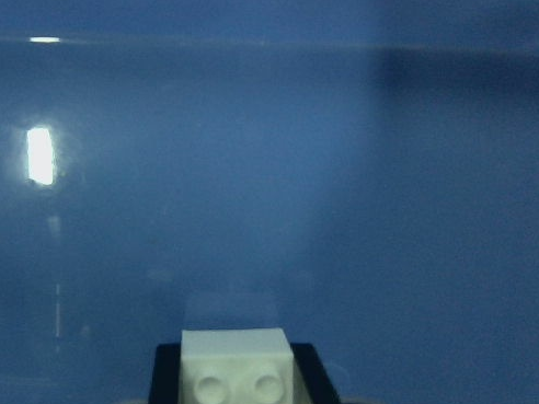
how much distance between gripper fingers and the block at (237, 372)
Estimated at 2.0 cm.
